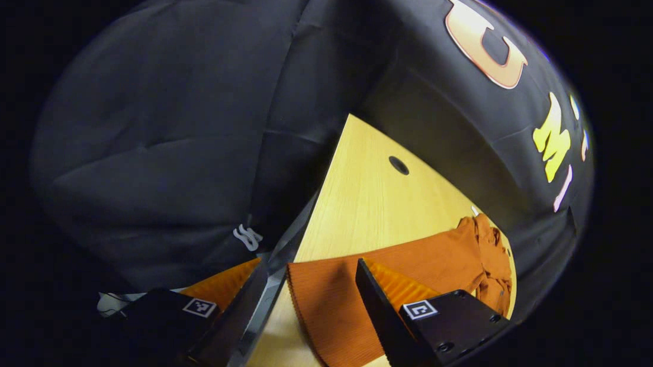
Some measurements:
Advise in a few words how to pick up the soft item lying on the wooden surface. Pinch an edge and lift gently
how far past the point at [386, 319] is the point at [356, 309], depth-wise ~5 cm.
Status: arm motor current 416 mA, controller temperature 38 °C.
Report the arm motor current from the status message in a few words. 416 mA
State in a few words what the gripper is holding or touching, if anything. Possibly the orange-brown cloth; contact is unclear
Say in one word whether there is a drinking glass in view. No
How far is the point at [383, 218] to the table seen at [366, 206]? ~3 cm.
